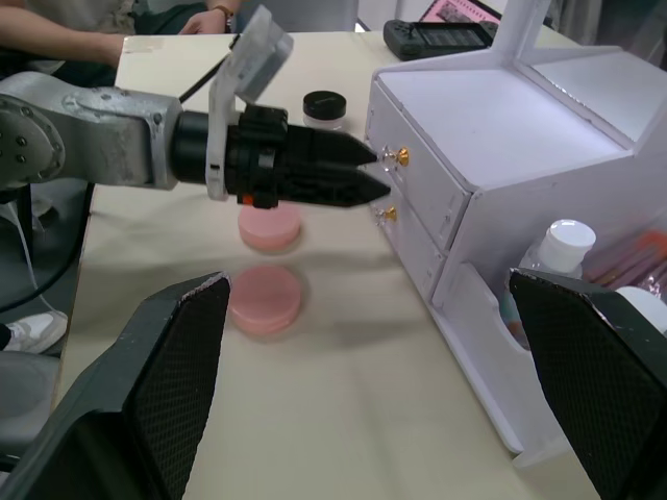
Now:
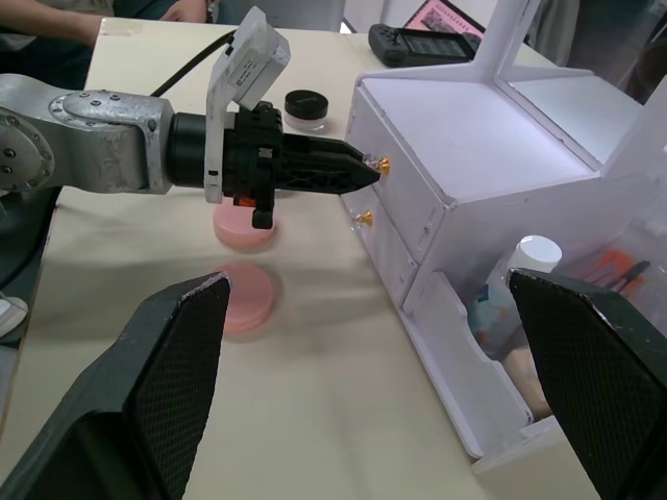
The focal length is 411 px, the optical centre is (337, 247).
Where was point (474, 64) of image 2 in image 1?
[492, 50]
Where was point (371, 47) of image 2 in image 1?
[387, 43]
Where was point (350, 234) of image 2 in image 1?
[375, 232]
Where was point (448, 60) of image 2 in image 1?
[466, 49]
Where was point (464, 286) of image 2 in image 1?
[494, 276]
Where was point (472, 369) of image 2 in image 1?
[507, 361]
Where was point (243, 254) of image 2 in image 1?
[268, 256]
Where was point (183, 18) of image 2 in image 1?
[202, 30]
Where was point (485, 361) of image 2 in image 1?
[520, 353]
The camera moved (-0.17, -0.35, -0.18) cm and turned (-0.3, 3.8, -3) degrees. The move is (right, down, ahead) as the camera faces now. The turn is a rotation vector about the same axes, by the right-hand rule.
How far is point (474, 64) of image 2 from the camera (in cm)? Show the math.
Match in image 1: (492, 50)
Lens distortion: small
Corrected for the turn = (492, 50) rotated by (0.3, -3.8, 3) degrees = (472, 59)
Parallax in y = 59 − 64 = -5 px, too small to triangulate
Depth ≈ 35.3 cm
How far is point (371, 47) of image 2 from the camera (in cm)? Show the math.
Match in image 1: (387, 43)
Lens distortion: small
Corrected for the turn = (387, 43) rotated by (0.3, -3.8, 3) degrees = (370, 44)
Parallax in y = 44 − 47 = -3 px, too small to triangulate
Depth ≈ 68.0 cm
